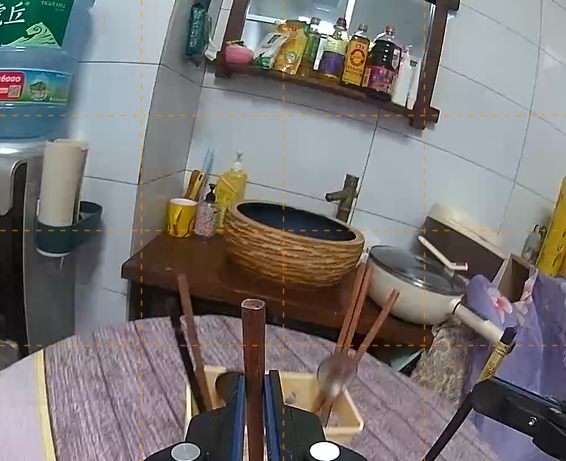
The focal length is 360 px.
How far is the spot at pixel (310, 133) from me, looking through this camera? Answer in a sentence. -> From where the picture was taken, the spot at pixel (310, 133) is about 117.4cm away.
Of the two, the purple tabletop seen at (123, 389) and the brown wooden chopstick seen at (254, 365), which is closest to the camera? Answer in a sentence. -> Measured from the camera, the closer of the purple tabletop seen at (123, 389) and the brown wooden chopstick seen at (254, 365) is the brown wooden chopstick.
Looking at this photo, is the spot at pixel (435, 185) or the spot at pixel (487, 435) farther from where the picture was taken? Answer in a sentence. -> Between the spot at pixel (435, 185) and the spot at pixel (487, 435), the more distant from the lens is the spot at pixel (435, 185).
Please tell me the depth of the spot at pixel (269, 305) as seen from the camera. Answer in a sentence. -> The estimated depth of the spot at pixel (269, 305) from the camera is 81.1cm.
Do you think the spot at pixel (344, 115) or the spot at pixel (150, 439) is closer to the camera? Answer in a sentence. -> Of the two, the spot at pixel (344, 115) and the spot at pixel (150, 439), the one nearest the camera is the spot at pixel (150, 439).
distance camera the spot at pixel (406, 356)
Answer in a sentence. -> Looking through the camera, the spot at pixel (406, 356) is about 87.3cm away.
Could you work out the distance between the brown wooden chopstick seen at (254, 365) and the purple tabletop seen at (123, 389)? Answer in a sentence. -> A string stretched from the brown wooden chopstick seen at (254, 365) to the purple tabletop seen at (123, 389) would measure 39.8cm.
